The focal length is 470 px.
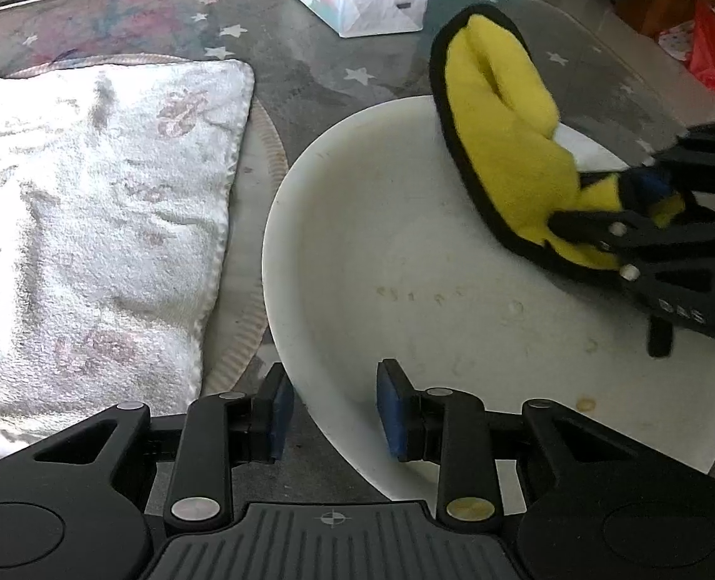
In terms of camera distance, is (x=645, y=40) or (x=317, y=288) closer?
(x=317, y=288)

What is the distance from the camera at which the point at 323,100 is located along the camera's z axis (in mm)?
289

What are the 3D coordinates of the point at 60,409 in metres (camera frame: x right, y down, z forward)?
(-0.118, 0.050, 0.155)

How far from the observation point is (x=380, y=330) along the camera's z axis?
183 mm

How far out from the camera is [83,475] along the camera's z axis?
62 millimetres

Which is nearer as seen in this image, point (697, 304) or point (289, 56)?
point (697, 304)

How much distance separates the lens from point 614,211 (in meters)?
0.183

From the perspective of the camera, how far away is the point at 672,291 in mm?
143

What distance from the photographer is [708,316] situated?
0.126m

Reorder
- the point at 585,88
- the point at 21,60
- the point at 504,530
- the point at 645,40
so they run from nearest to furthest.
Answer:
the point at 504,530
the point at 21,60
the point at 585,88
the point at 645,40

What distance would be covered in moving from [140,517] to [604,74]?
53.6cm

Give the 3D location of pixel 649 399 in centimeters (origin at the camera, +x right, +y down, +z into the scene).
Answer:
(13.3, 5.1, 17.8)

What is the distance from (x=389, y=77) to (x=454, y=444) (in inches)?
11.87

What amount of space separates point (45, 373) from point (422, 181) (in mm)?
194

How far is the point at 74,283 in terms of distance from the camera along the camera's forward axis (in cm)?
18.8

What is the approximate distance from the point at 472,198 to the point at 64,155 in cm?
22.8

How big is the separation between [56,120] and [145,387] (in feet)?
0.659

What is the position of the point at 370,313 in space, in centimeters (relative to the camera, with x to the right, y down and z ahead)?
(0.5, 0.9, 18.5)

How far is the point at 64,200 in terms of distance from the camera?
0.697 ft

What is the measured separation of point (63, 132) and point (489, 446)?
0.941ft

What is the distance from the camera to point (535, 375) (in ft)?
0.645

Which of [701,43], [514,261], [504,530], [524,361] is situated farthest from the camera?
[701,43]

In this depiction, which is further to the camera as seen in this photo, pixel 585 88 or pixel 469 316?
pixel 585 88
